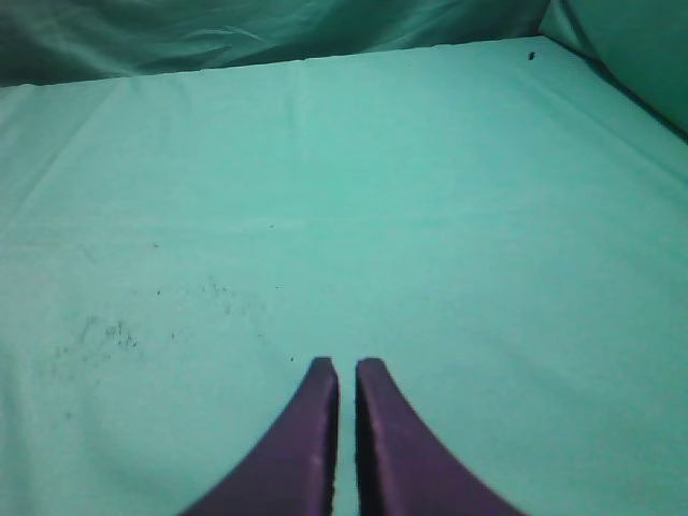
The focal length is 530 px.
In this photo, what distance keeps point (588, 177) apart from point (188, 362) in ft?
0.993

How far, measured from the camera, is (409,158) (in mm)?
437

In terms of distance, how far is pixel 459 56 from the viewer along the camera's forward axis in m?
0.602

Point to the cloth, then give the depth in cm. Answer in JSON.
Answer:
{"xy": [109, 334], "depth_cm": 31.6}

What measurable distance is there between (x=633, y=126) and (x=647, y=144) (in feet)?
0.100

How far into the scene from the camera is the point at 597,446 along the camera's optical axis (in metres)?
0.230

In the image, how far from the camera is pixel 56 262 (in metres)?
0.379

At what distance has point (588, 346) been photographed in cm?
27.1

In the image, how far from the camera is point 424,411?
0.827 ft

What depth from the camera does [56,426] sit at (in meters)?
0.270

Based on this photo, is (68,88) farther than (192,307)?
Yes

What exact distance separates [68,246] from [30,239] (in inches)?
1.51

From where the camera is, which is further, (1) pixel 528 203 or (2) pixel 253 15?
(2) pixel 253 15

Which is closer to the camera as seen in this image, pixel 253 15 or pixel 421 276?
pixel 421 276

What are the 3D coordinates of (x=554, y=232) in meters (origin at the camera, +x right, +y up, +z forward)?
(0.134, 0.004, 0.343)

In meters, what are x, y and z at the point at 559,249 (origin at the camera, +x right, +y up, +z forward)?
(0.132, -0.007, 0.329)

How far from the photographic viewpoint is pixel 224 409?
266 millimetres

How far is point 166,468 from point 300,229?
0.591ft
